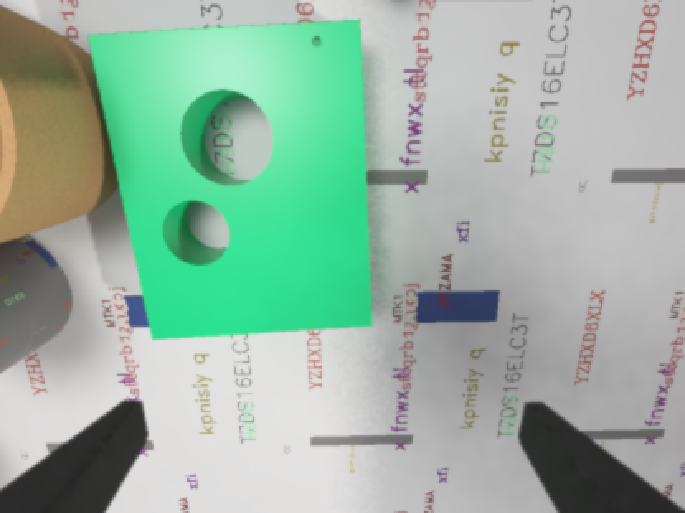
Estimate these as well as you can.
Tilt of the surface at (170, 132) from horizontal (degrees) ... 1 degree
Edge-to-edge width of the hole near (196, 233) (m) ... 0.03 m
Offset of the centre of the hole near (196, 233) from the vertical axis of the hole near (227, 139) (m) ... 0.05 m
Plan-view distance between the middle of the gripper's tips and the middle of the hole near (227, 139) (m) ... 0.07 m
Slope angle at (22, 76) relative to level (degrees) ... 89 degrees
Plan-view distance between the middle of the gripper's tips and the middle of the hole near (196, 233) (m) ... 0.07 m
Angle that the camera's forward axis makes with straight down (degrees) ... 15 degrees
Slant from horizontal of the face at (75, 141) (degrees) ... 89 degrees
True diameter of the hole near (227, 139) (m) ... 0.04 m
